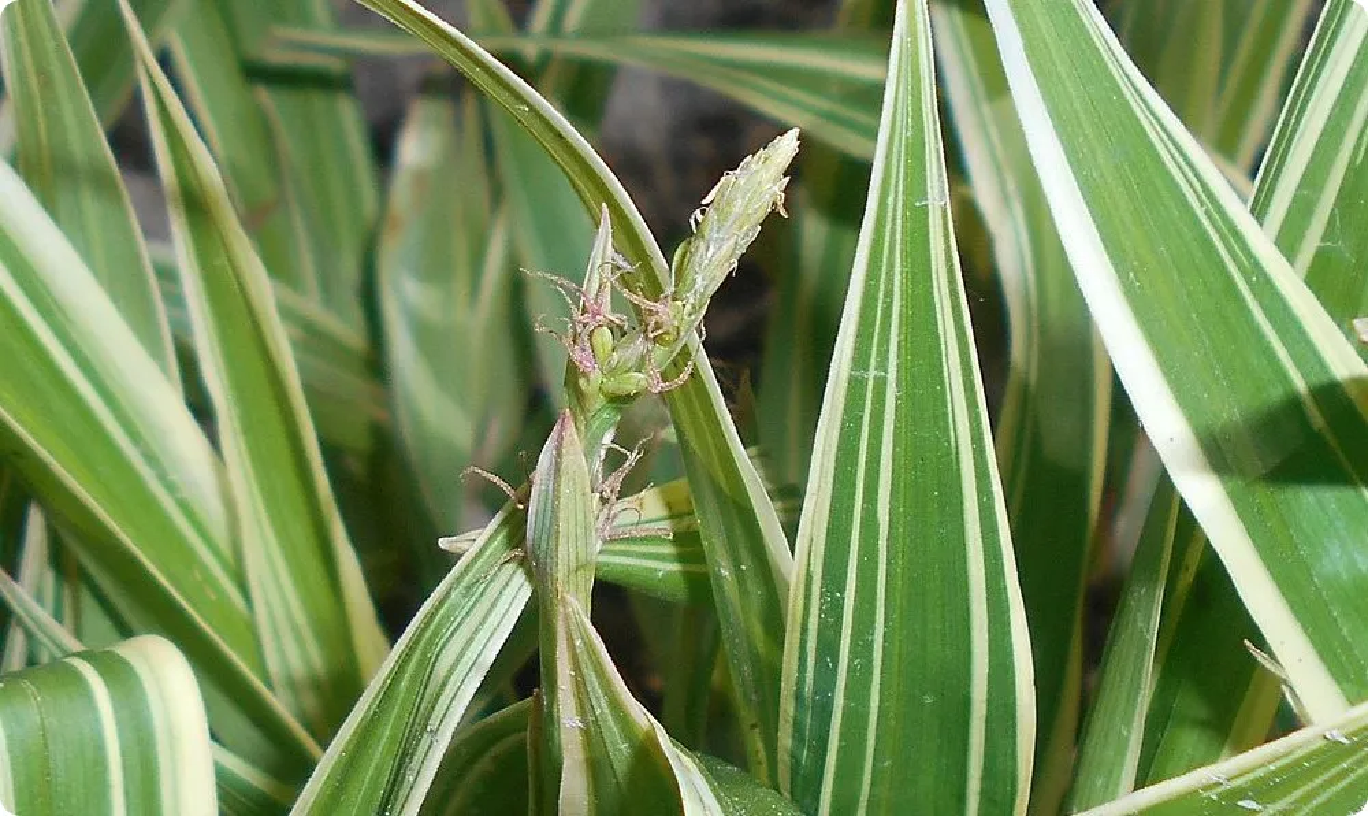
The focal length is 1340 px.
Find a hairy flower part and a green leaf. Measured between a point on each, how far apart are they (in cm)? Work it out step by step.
Hairy flower part: pixel (729, 225), depth ≈ 10.0 cm
Green leaf: pixel (701, 62), depth ≈ 17.6 cm
Difference in the image plane ≈ 3.2 cm
Depth difference = 17.6 − 10.0 = 7.6 cm
Distance = √(difference in the image plane² + depth difference²) = √(3.2² + 7.6²) = 8.2 cm
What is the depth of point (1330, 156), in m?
0.122
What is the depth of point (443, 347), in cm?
20.5
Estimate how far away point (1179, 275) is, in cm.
11.1
